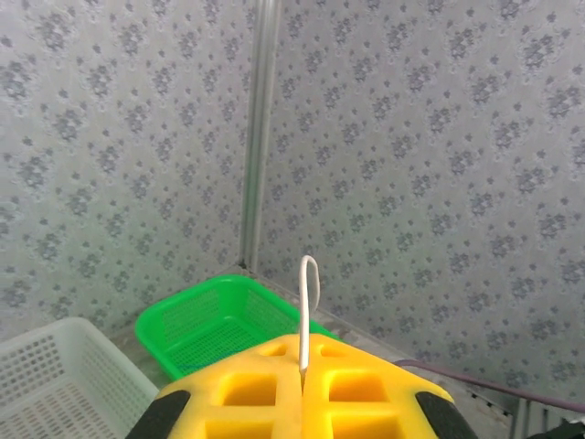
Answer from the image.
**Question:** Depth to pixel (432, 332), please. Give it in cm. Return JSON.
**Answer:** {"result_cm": 79.4}

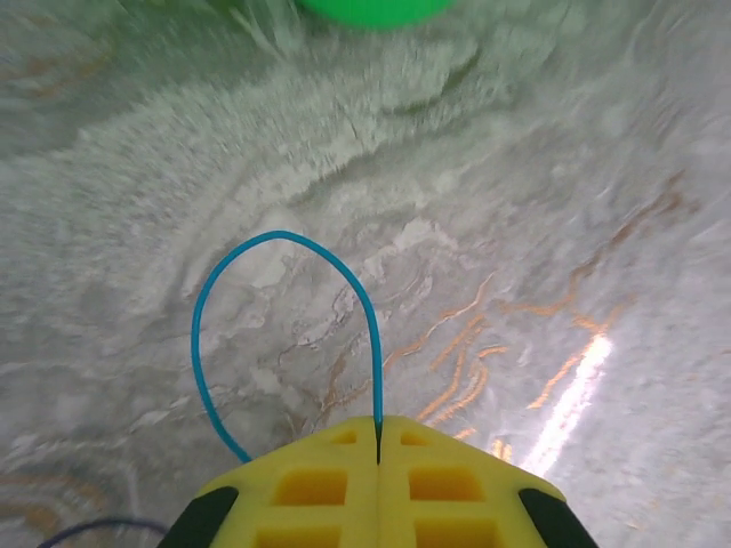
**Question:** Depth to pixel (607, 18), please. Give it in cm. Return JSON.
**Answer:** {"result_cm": 15.0}

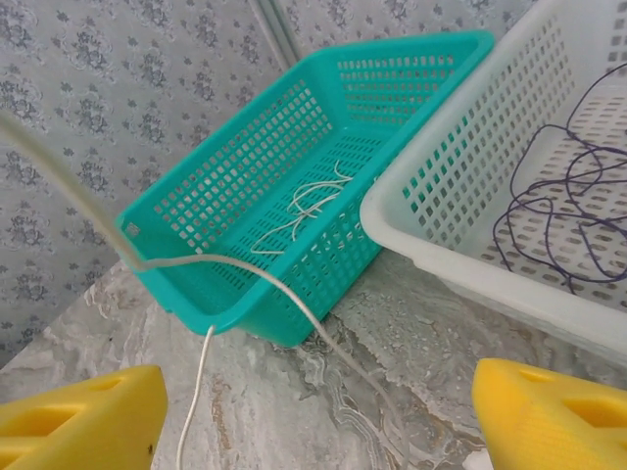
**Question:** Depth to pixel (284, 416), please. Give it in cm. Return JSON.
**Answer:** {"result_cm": 29.5}

